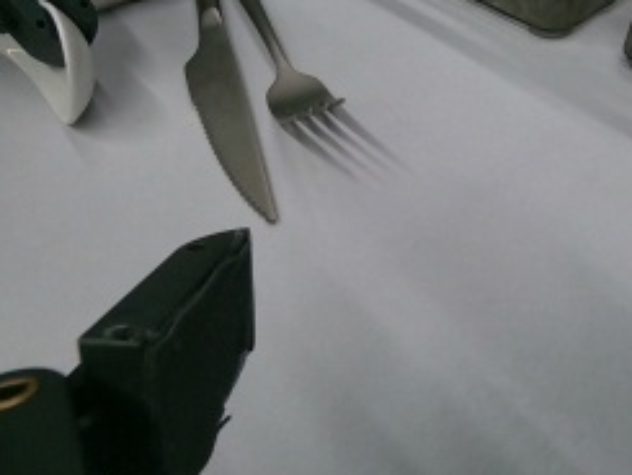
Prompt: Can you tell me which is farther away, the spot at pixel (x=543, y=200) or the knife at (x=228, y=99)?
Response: The knife at (x=228, y=99)

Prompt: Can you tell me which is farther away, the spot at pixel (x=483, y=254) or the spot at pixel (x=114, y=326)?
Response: The spot at pixel (x=483, y=254)

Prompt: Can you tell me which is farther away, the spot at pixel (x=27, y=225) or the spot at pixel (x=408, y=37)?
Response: The spot at pixel (x=408, y=37)

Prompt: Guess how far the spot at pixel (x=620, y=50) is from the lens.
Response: 204 millimetres

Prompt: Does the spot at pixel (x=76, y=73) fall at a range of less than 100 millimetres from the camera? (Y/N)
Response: N

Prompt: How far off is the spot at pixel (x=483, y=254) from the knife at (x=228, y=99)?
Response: 118 millimetres

